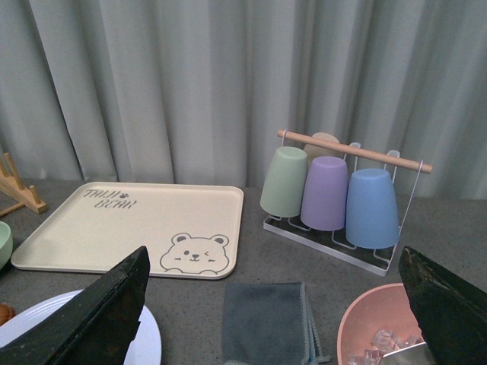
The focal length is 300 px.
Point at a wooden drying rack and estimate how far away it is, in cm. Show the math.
Position in the image: (396, 161)
Edges: (277, 133), (432, 169)
Size in the image = sqrt((432 - 277)**2 + (169 - 133)**2) = 159 px
Real size ~ 26.1 cm
Distance from the camera = focal length * real size / size in the image = 300 * 26.1 / 159 = 49.2 cm
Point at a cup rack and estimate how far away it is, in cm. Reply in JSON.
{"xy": [376, 261], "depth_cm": 50.4}
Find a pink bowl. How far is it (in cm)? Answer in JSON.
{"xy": [373, 308], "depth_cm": 34.7}
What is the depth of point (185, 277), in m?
0.477
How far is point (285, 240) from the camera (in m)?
0.564
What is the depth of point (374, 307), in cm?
34.7
